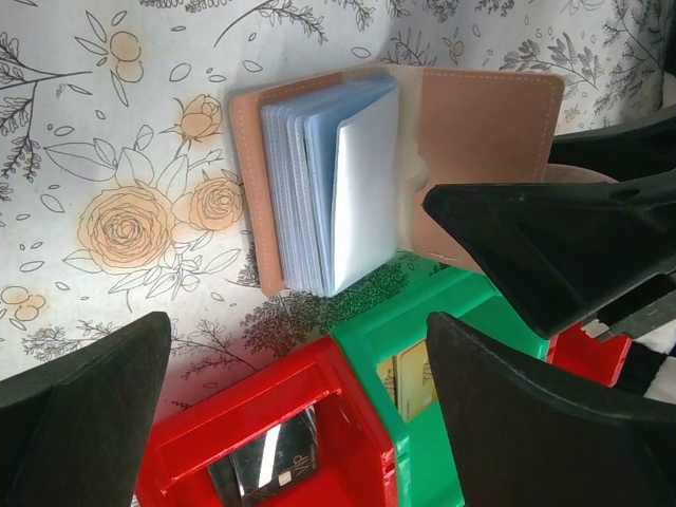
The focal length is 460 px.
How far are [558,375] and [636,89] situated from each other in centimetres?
36.3

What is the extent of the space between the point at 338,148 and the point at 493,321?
179 millimetres

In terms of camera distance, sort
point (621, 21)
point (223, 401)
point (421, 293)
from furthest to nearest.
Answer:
1. point (621, 21)
2. point (421, 293)
3. point (223, 401)

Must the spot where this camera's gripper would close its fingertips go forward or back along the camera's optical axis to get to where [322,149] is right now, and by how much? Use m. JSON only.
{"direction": "forward", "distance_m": 0.042}

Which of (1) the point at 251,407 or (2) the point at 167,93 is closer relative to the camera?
(2) the point at 167,93

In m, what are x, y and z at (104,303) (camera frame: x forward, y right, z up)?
(0.197, -0.106, -0.023)

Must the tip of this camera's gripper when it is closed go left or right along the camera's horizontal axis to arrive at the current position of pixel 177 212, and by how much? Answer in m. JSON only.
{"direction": "left", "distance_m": 0.059}

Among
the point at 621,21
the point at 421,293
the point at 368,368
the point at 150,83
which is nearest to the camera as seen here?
the point at 150,83

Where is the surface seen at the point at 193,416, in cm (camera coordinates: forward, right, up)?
(21.8, -7.1, -8.1)

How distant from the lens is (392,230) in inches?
9.87

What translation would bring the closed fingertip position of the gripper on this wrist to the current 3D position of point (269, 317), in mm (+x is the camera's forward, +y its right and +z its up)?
(109, -27, -16)

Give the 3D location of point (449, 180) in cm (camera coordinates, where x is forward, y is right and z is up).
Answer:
(22.8, 5.4, 3.6)

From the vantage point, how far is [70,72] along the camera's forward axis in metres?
0.153

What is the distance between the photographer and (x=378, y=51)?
22.0 cm

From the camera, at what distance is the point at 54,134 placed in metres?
0.158

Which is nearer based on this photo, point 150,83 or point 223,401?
point 150,83

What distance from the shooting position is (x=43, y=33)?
144mm

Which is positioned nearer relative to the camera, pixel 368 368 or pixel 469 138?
pixel 469 138

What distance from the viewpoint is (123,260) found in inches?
7.61

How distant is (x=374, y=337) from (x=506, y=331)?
0.326 ft

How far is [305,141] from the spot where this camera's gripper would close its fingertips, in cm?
7.7

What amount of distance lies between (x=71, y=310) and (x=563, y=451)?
0.629 ft

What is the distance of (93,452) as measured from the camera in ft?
0.295

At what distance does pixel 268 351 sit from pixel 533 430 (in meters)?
0.203

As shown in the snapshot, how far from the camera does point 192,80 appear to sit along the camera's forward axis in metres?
0.178

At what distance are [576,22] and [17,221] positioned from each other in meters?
0.326

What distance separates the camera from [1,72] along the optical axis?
0.142 m
